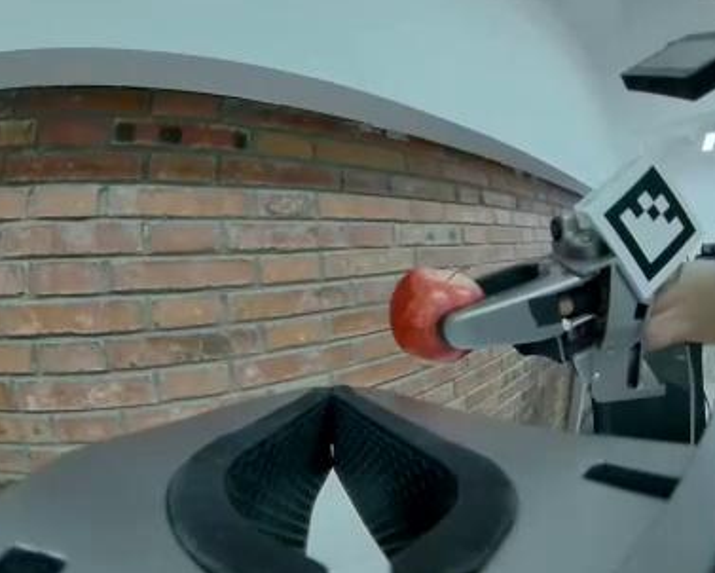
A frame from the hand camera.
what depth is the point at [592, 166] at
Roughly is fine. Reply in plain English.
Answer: Around 1186 mm.
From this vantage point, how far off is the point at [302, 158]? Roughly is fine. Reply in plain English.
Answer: 489 mm, roughly.
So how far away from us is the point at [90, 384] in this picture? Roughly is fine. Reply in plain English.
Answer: Maybe 315 mm.
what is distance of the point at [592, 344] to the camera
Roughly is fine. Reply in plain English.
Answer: Its depth is about 168 mm.
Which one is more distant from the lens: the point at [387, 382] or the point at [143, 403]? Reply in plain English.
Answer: That would be the point at [387, 382].
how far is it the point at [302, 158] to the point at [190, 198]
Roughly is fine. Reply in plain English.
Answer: Close to 214 mm.
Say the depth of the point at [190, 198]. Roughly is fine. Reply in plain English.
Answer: The depth is 388 mm.
